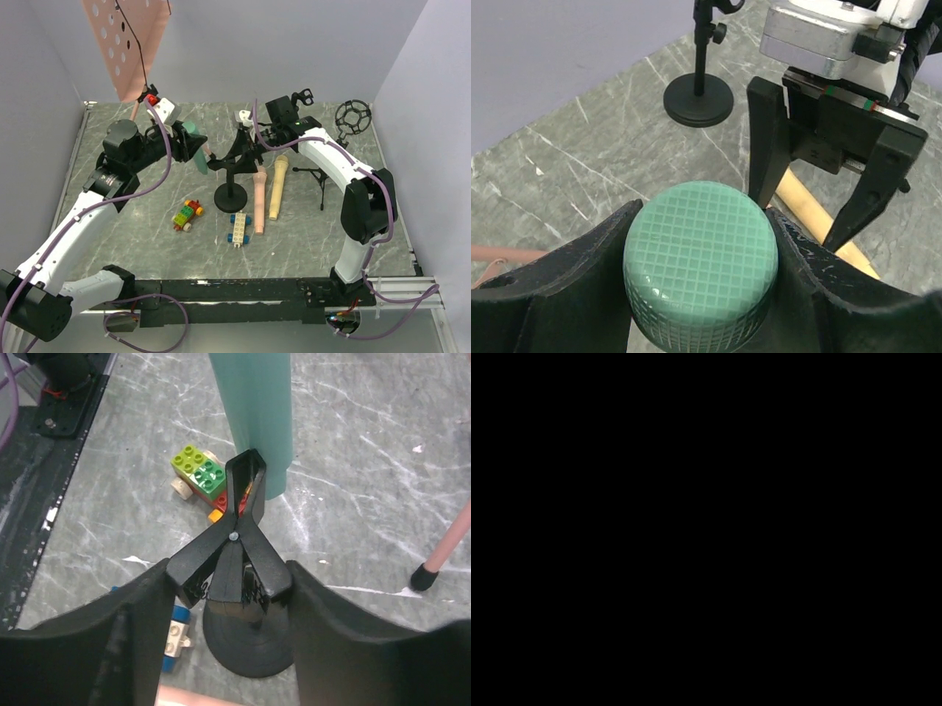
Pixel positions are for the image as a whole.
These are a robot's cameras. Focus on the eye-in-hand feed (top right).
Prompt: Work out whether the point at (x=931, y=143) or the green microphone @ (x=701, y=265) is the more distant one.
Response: the point at (x=931, y=143)

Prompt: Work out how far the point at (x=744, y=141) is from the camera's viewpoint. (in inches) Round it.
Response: 24 in

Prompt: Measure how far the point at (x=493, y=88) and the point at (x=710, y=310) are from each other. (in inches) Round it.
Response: 22 in

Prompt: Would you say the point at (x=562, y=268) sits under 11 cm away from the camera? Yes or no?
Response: yes

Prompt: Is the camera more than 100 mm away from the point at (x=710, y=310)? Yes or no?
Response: no

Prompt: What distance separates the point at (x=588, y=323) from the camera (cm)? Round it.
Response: 9 cm

